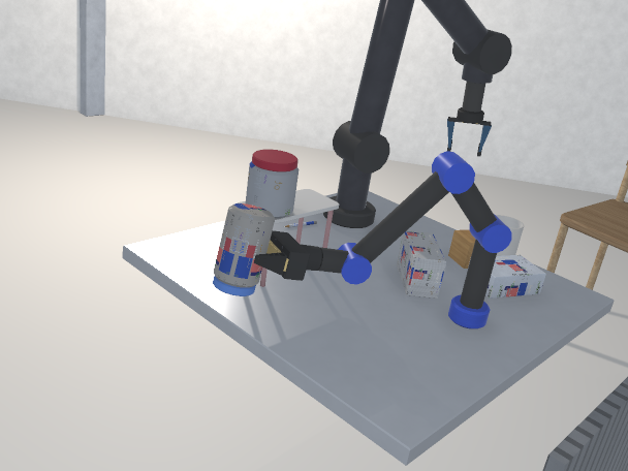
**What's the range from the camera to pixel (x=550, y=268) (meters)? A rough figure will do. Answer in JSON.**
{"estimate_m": 2.3}

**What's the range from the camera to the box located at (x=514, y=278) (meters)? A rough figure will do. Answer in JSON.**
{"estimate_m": 1.3}

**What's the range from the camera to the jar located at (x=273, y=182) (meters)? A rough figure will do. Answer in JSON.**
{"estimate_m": 1.1}

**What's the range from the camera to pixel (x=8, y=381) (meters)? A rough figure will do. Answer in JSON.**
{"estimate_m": 1.8}

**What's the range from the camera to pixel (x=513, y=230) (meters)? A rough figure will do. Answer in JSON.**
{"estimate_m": 1.4}

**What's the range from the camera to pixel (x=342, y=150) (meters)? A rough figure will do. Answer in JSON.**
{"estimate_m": 1.5}

